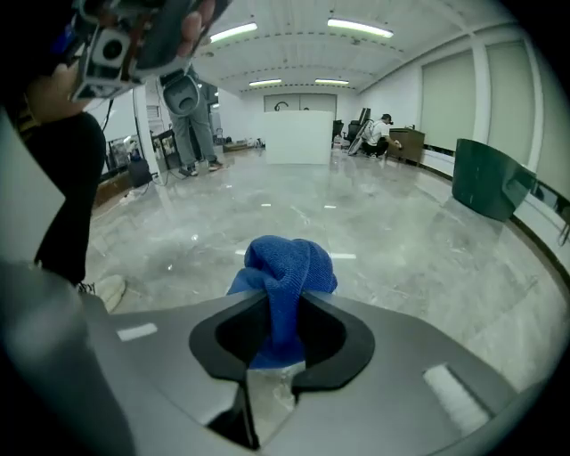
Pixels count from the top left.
depth to the surface at [361, 199]: 60.6 centimetres
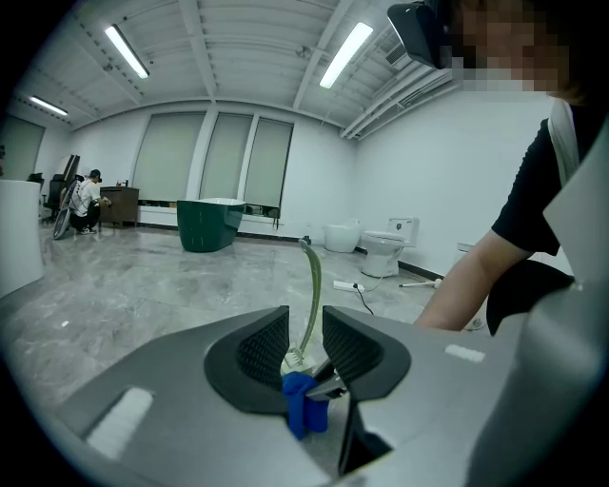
depth to the surface at [275, 144]: 260.5 centimetres
